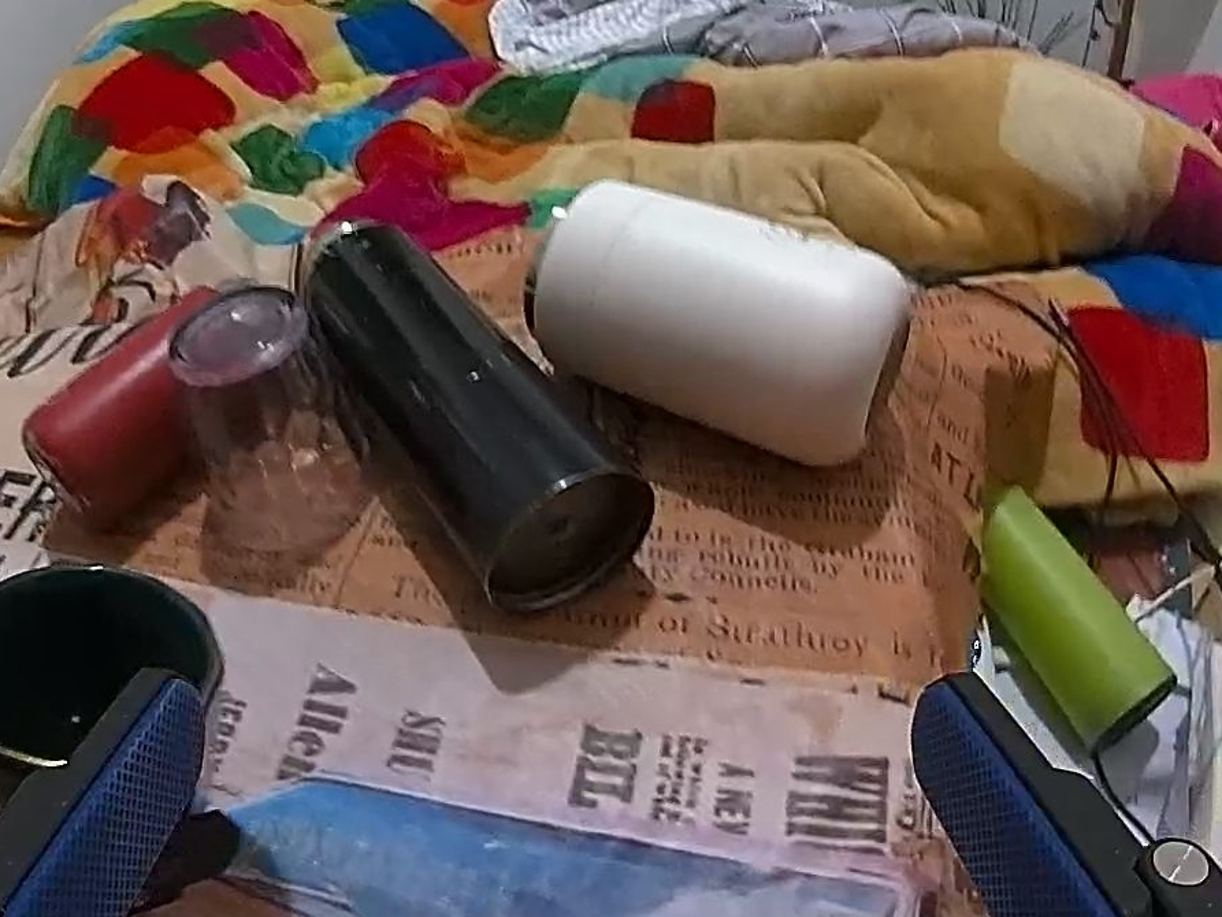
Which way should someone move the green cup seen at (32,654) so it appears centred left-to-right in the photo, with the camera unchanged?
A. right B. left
A
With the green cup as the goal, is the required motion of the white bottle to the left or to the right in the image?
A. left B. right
A
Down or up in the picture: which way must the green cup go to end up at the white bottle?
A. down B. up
B
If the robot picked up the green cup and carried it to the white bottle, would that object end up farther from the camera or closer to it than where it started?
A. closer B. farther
B
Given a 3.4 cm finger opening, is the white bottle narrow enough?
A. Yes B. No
B
